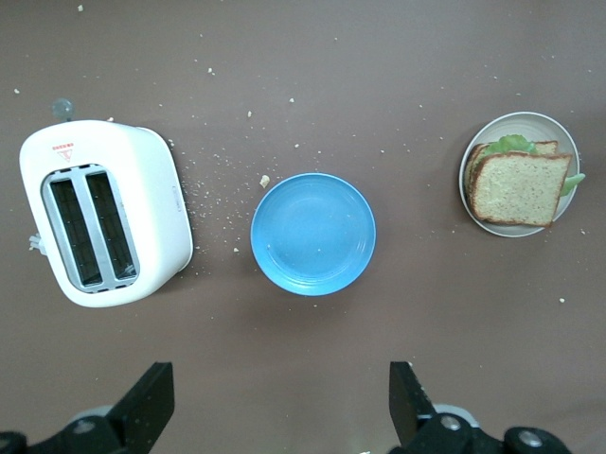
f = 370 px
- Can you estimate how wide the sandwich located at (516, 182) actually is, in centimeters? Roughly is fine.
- Looks like 17 cm.
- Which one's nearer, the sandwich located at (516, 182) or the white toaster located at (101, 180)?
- The white toaster.
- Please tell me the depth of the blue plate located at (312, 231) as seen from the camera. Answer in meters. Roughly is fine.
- Its depth is about 0.60 m.
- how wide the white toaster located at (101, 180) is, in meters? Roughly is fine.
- It's about 0.19 m across.
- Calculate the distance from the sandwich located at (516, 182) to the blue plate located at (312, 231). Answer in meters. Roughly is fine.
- About 0.32 m apart.
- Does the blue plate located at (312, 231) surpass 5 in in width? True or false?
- true
